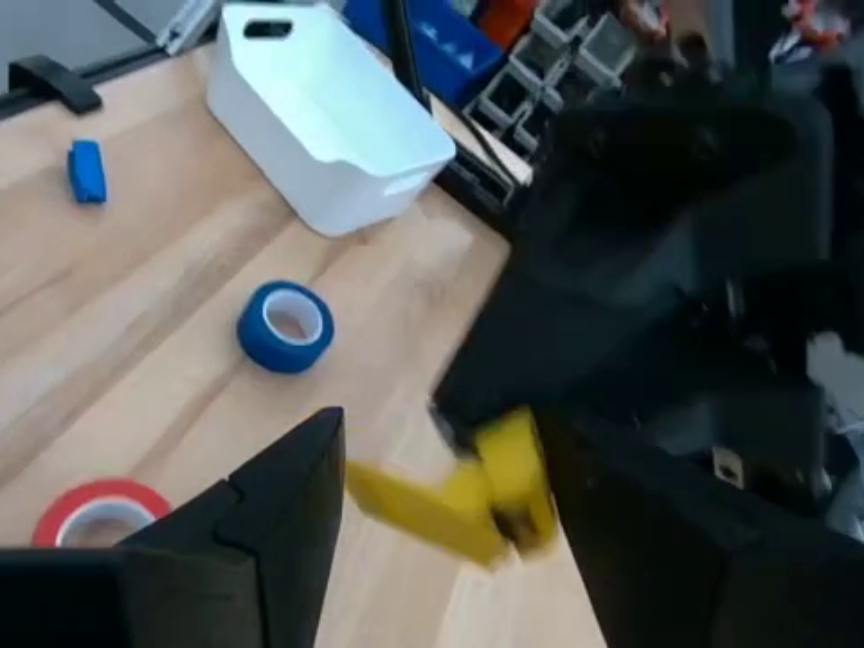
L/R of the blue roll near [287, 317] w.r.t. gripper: left
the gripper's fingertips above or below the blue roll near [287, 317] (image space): below
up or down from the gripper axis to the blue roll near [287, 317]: down
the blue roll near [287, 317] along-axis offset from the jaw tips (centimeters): 27.7
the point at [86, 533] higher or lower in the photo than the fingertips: lower
